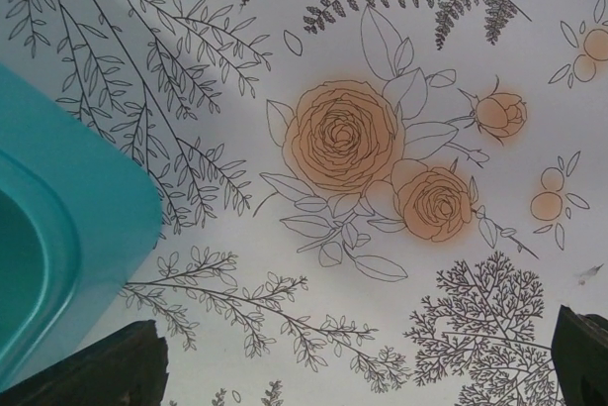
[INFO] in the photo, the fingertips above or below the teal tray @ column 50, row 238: below
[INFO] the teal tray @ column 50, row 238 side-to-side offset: 2.6 inches to the left
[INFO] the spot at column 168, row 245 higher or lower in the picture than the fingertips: higher
